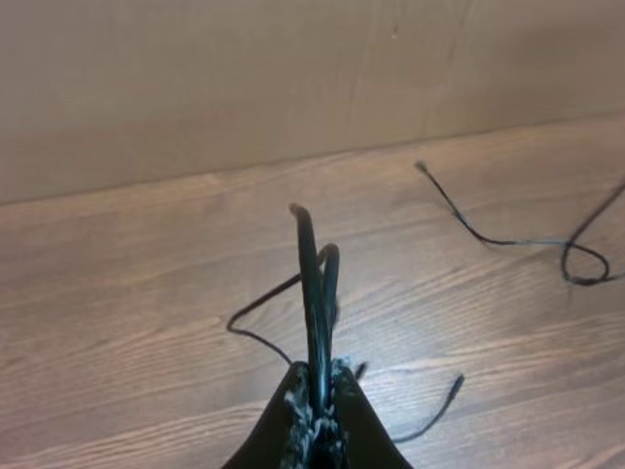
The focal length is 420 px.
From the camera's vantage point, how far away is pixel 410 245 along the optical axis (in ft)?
2.187

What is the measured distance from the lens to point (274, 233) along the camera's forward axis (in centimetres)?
66.8

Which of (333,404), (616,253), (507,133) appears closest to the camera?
(333,404)

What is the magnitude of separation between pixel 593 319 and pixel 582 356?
0.064m

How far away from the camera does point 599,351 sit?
23.15 inches

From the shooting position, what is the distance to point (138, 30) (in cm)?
49.5

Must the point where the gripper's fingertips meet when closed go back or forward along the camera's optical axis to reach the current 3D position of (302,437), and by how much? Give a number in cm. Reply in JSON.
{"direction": "back", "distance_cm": 2.7}

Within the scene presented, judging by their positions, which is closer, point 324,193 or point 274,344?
point 274,344

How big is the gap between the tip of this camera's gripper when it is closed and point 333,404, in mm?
19

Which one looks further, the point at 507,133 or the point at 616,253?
the point at 507,133

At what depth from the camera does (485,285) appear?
63.5 cm

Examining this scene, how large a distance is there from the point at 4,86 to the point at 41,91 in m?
0.037

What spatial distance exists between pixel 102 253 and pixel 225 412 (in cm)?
30.3

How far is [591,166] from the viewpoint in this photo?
2.503 ft

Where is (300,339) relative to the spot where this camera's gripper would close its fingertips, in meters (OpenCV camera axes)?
(-0.019, 0.111, 0.490)

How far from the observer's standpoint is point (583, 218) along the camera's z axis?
0.704m

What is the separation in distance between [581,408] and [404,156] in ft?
1.539

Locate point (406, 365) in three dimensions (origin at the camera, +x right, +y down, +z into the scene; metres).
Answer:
(0.129, 0.178, 0.571)

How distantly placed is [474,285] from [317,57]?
1.325 ft

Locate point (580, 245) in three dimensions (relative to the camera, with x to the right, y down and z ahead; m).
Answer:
(0.440, 0.018, 0.675)

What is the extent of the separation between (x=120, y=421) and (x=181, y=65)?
1.484ft

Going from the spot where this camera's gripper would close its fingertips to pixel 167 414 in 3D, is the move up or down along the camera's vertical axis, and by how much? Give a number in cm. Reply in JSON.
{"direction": "down", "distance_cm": 19.2}

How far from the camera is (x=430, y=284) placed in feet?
2.078

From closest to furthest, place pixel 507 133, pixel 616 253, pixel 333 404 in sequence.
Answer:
pixel 333 404 → pixel 616 253 → pixel 507 133

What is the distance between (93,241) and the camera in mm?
651

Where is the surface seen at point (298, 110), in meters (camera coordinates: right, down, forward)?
(-0.020, -0.191, 0.653)

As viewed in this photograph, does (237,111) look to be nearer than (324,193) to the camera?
Yes
